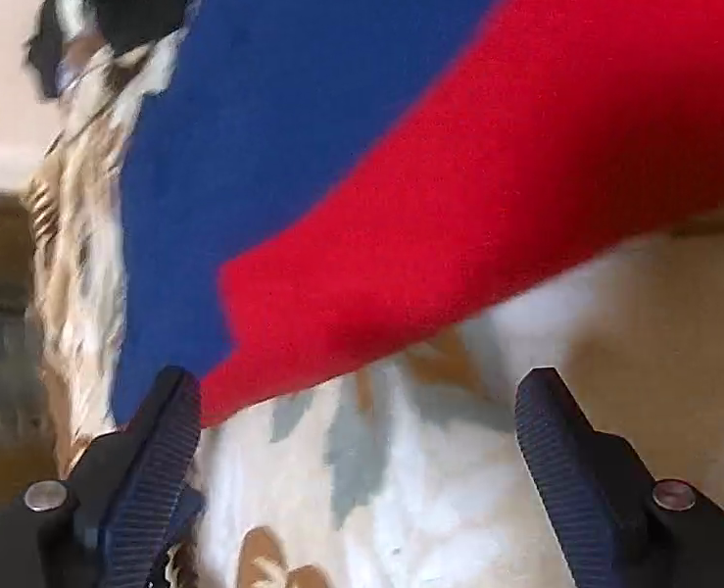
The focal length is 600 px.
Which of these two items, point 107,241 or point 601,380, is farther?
point 107,241

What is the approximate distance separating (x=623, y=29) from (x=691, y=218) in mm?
46

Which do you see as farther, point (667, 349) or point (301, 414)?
point (301, 414)

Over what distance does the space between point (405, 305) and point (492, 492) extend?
6.4 centimetres

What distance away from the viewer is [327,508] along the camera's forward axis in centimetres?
23.8

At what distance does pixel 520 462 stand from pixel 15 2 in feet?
3.597

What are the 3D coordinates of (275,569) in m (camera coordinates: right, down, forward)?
(-0.041, 0.135, 0.269)

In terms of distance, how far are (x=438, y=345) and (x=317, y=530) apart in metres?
0.106

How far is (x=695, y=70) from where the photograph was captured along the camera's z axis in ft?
0.356

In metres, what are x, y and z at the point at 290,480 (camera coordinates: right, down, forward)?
(-0.032, 0.086, 0.265)

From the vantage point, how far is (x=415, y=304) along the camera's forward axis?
0.605 ft

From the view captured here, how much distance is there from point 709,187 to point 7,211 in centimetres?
143.5

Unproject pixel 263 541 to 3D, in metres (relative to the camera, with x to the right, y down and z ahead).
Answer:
(-0.048, 0.125, 0.281)

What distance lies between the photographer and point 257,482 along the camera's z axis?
0.954ft

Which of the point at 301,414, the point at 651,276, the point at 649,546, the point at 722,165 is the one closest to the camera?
the point at 649,546

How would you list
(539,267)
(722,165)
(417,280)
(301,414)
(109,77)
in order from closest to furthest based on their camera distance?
(722,165) < (539,267) < (417,280) < (301,414) < (109,77)

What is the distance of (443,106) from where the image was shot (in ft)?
0.547

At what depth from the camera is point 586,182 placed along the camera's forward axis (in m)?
0.136

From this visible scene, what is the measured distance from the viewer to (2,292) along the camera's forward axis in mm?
1168

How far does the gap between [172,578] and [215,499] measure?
0.109 m

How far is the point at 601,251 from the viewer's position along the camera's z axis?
5.61 inches

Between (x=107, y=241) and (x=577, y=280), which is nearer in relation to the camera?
(x=577, y=280)

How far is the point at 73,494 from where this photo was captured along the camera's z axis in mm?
79
